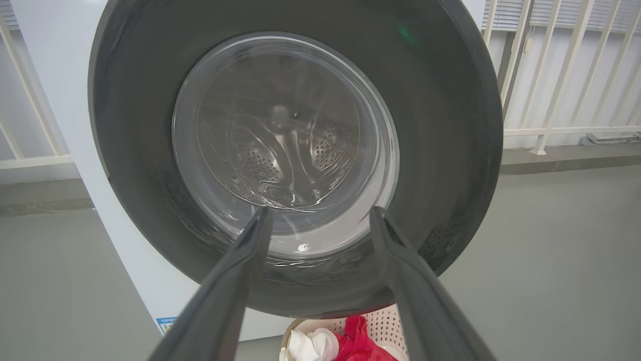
By how much does the camera's distance to pixel column 560, row 161 exceed its distance to pixel column 558, row 189?
Answer: 0.22 m
Which one is closer up, pixel column 54, row 46 or pixel column 563, row 30?
Answer: pixel column 54, row 46
What's the camera depth reading for pixel column 552, row 52?
Answer: 1.25 m
does the camera sit more than 2.8 m from pixel column 549, row 65
Answer: no
Tell me how far into the scene pixel column 580, row 83 sits, measured from the camera.
Answer: 1.34 m
Estimate the true distance between pixel column 560, row 161 and pixel column 552, row 52.
Answer: 0.60 m
How much distance lies between pixel column 558, row 189 and pixel column 563, row 30, point to point?
Answer: 0.85 m
